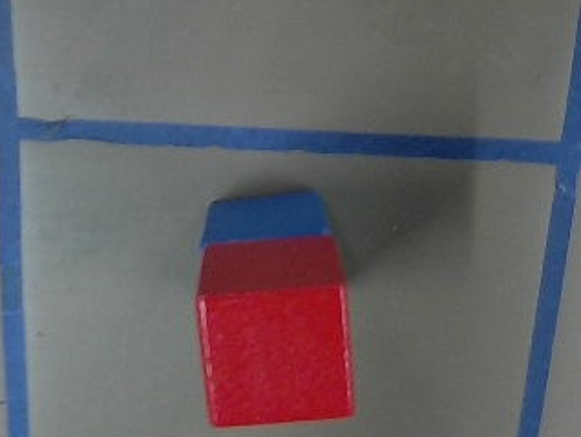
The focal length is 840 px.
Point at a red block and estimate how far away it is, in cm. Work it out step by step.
Pixel: (278, 353)
Opposite edges: (266, 239), (282, 422)
Apparent size = sqrt((282 - 266)^2 + (422 - 239)^2) = 184 px
Real size: about 6.4 cm
Distance = focal length * real size / apparent size = 840 * 6.4 / 184 = 29.2 cm
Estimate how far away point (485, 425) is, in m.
0.394
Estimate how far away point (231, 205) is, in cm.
35.8
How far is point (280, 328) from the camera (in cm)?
27.4
